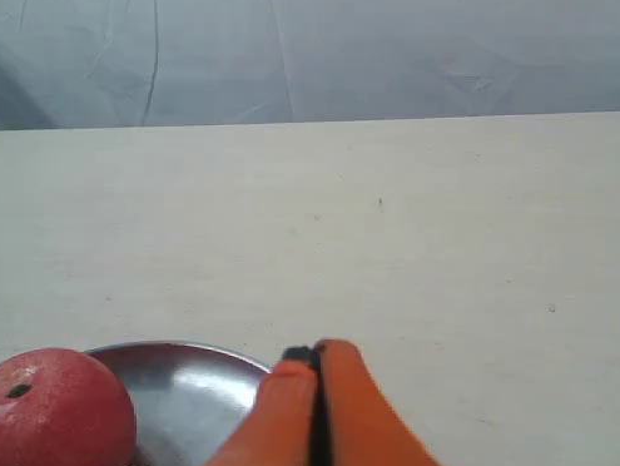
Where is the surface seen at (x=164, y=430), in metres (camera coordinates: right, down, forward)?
(-0.082, 0.112, 0.355)

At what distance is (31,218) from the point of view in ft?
1.981

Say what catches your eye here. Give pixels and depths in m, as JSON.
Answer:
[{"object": "apple", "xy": [43, 431], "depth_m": 0.261}]

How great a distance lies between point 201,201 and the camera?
1.955ft

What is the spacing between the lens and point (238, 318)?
43.7cm

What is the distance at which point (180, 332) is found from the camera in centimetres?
43.2

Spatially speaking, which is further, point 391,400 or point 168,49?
point 168,49

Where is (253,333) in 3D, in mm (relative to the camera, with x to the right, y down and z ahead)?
(-38, 69, 421)

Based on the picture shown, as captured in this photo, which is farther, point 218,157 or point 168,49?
point 168,49

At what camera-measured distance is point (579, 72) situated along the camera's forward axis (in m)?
0.732

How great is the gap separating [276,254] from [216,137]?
277mm

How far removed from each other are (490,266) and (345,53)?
437 mm

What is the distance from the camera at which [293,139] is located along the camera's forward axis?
0.695 metres

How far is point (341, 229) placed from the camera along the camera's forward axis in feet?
1.712

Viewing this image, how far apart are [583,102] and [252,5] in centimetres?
43.0

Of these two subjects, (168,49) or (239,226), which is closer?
(239,226)

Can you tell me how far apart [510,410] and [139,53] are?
2.387 ft

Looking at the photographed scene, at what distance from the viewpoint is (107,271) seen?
0.510 meters
